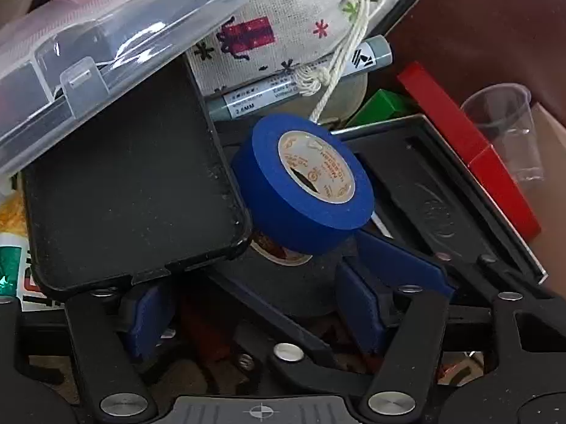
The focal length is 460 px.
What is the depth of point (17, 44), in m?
0.114
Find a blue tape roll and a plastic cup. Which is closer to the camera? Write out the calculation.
Blue tape roll: at (298, 218), depth ≈ 15.2 cm
Plastic cup: at (498, 109), depth ≈ 32.0 cm
Comparison: 15.2 < 32.0
Closer to the camera: blue tape roll
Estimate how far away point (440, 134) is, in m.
0.264
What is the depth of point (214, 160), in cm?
14.9
